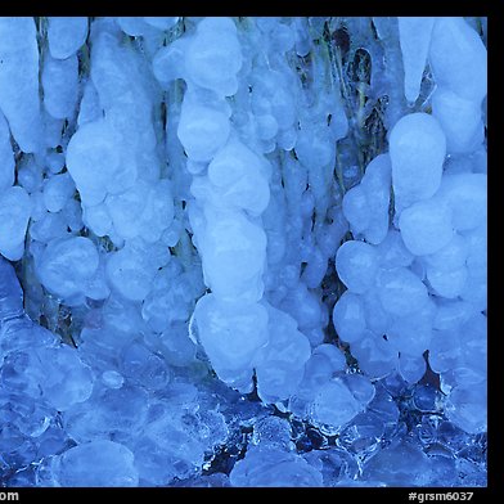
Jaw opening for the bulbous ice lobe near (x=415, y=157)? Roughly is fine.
5 cm
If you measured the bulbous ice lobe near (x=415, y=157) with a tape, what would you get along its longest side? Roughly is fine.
8 cm
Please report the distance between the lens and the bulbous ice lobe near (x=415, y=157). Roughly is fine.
117 cm
